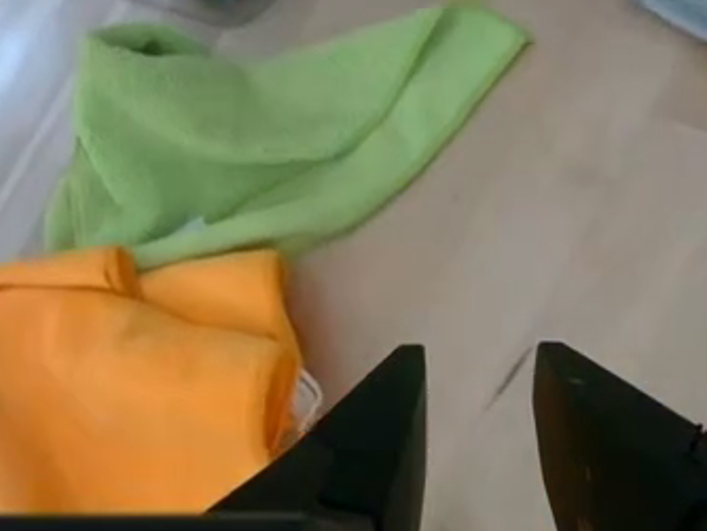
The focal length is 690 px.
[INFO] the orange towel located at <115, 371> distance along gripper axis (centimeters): 15.9
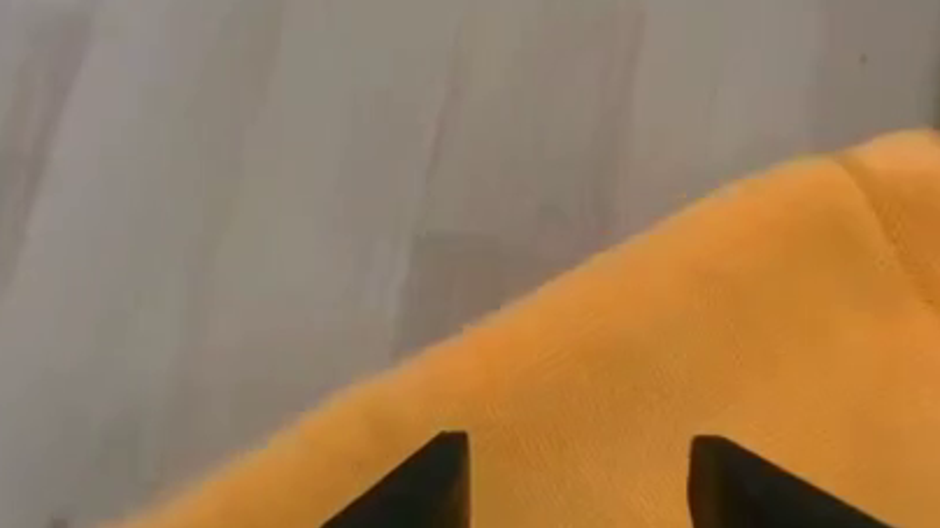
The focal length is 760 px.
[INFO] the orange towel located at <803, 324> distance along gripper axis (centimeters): 6.0
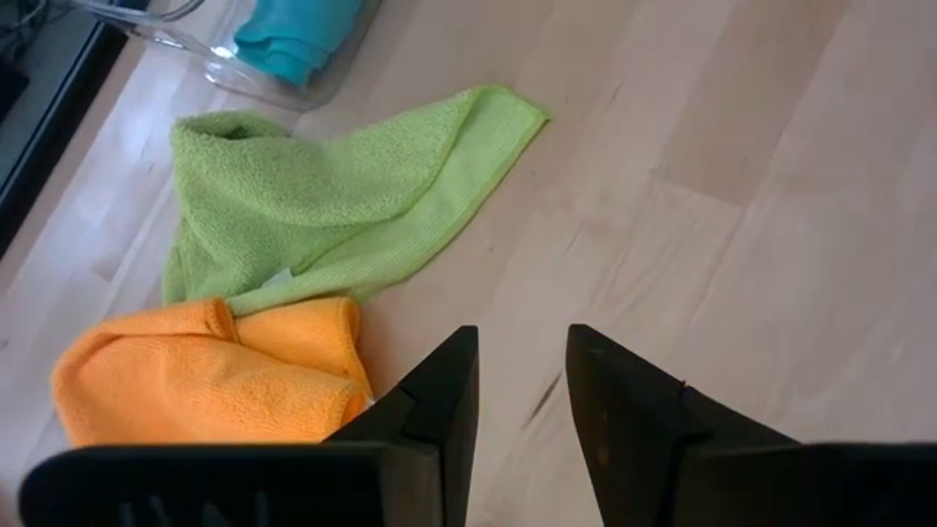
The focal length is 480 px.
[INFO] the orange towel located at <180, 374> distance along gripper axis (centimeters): 11.9
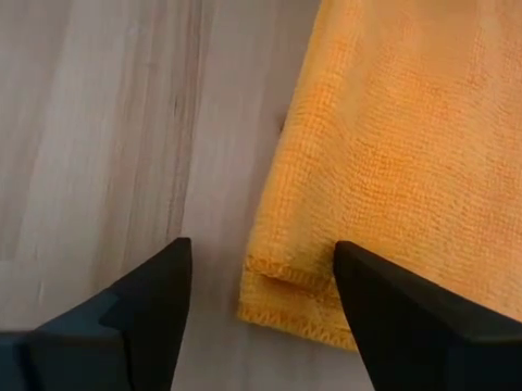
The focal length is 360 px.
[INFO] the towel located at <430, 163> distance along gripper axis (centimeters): 2.5
